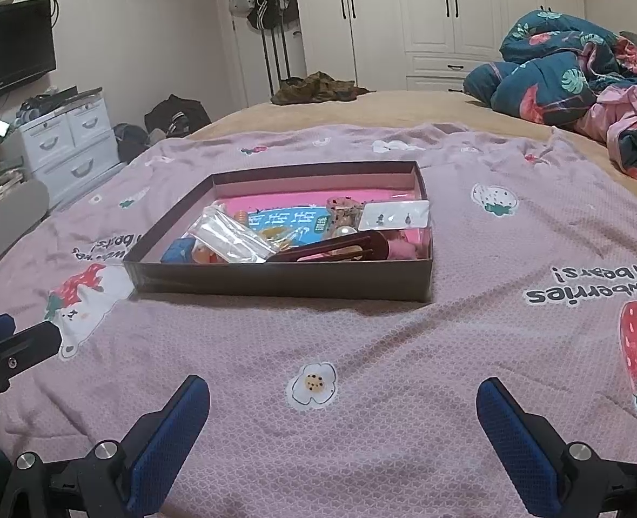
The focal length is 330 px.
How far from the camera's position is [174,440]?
76 mm

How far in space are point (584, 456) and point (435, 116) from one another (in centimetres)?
103.1

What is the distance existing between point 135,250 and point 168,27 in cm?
284.9

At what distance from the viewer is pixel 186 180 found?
0.57 metres

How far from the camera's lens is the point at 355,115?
3.168 feet

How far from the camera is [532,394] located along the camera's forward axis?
0.509 feet

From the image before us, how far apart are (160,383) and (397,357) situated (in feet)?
0.56

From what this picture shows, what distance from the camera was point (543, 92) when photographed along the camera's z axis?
0.81m

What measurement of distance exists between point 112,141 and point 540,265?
1.87m

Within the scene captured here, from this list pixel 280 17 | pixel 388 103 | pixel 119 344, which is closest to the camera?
pixel 119 344

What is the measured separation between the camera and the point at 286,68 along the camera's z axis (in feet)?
9.78

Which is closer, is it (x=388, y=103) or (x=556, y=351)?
(x=556, y=351)

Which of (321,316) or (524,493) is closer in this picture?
(524,493)

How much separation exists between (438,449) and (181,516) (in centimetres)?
14.3

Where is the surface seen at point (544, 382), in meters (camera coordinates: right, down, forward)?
(0.139, 0.074, 0.160)

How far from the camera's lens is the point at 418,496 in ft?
0.40

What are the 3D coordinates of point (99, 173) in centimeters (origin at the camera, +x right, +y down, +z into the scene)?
(-110.2, -45.1, 136.7)

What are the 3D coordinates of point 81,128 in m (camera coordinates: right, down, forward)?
(-1.163, -0.663, 1.227)

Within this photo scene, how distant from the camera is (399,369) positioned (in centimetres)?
19.4

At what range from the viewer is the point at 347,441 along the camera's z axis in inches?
6.20

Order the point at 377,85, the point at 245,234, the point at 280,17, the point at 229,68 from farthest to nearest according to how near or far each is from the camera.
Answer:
the point at 229,68
the point at 280,17
the point at 377,85
the point at 245,234

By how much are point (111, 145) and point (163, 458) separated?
185.0 cm

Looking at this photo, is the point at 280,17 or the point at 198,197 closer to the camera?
the point at 198,197
